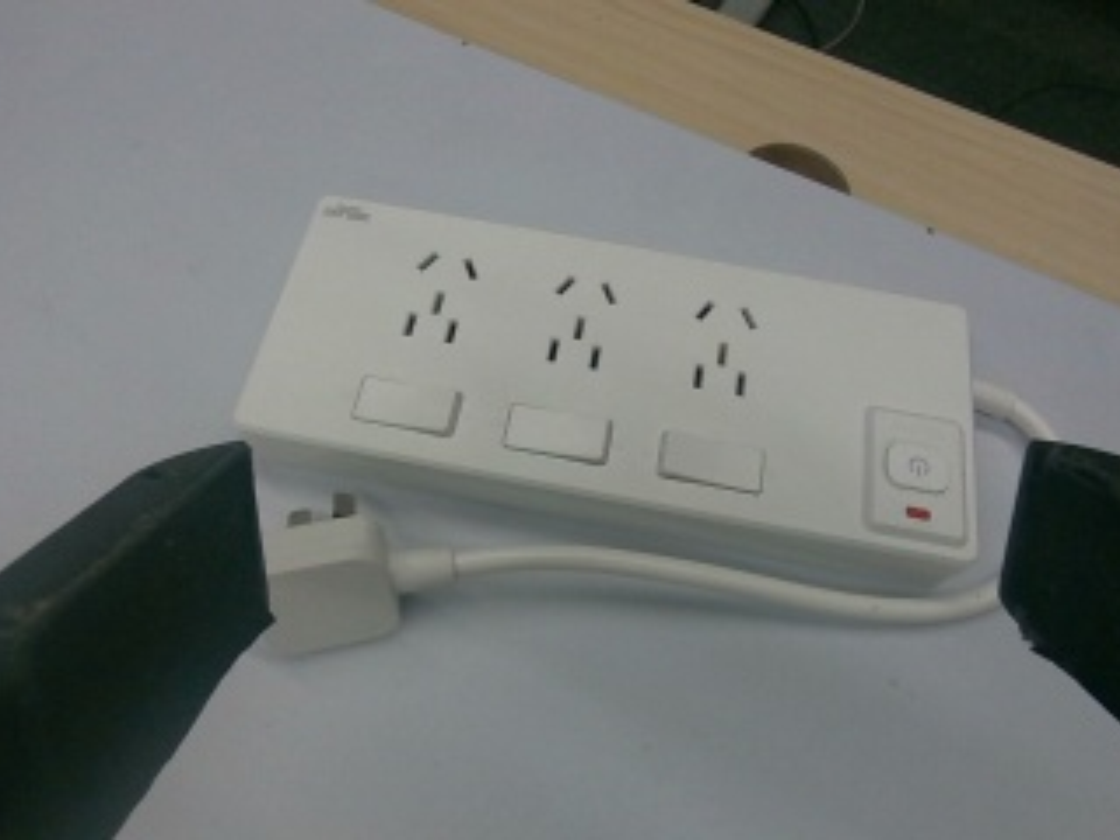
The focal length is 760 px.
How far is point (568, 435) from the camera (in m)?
0.22
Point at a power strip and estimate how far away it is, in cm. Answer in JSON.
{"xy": [715, 407], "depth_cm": 22.3}
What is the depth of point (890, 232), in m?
0.28
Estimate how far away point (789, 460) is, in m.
0.22
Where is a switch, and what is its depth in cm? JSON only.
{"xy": [397, 404], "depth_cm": 21.8}
